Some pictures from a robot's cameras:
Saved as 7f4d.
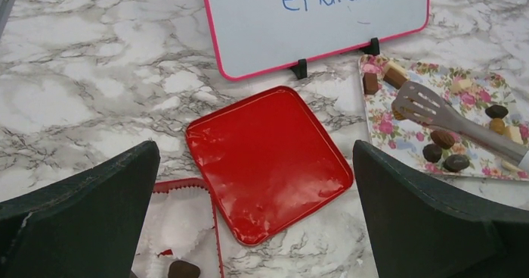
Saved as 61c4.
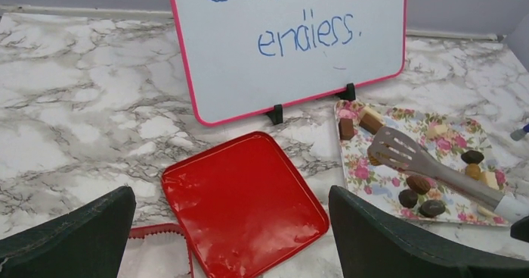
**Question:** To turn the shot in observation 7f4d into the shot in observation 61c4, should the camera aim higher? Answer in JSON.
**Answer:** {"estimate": "yes"}

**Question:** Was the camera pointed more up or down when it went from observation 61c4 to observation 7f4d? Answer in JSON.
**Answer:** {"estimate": "down"}

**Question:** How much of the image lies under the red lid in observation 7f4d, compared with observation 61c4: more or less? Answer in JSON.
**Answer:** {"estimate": "more"}

